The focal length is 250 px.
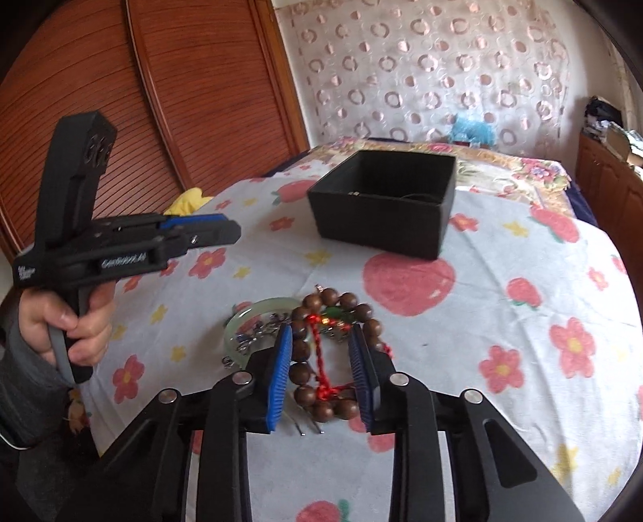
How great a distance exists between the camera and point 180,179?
804 millimetres

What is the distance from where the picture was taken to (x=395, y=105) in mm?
1614

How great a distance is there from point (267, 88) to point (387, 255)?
1.288m

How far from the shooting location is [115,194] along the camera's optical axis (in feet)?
2.003

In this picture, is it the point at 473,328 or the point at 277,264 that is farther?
the point at 277,264

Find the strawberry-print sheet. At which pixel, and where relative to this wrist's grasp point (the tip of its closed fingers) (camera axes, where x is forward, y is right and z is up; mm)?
(502, 321), offset (14, 133, -1)

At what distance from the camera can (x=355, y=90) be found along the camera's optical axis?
5.480 ft

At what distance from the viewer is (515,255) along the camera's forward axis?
0.182m

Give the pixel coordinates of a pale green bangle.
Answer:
(241, 321)

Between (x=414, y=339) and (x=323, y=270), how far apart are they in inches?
4.16

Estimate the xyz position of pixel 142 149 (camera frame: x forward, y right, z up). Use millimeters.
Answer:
(650, -651, 442)

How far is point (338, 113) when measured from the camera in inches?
74.46

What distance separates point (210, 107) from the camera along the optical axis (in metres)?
0.807

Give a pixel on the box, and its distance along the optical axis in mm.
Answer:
[382,225], 207 mm

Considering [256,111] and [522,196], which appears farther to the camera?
[256,111]

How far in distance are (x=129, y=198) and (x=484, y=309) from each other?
3.267 ft

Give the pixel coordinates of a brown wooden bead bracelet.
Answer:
(302, 374)

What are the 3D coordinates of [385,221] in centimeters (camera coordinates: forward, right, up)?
(20.2, 5.5, 4.2)

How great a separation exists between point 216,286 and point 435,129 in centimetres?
205.9

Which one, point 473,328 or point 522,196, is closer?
point 473,328

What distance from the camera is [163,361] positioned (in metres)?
0.185
